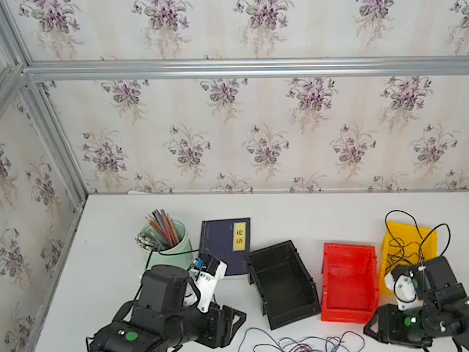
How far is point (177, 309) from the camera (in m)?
0.64
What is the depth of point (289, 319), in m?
0.94
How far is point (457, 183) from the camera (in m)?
1.27
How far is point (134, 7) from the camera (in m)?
0.89
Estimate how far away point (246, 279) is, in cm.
103.4
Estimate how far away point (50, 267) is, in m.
1.11
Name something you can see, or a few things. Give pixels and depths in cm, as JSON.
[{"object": "coloured pencils bundle", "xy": [159, 231], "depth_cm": 97.3}]
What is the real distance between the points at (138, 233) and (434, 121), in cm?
78.7
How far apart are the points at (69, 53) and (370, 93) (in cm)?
69.9
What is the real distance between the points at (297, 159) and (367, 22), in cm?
38.5
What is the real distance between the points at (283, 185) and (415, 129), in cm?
38.5
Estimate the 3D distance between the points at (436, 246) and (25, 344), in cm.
97.9
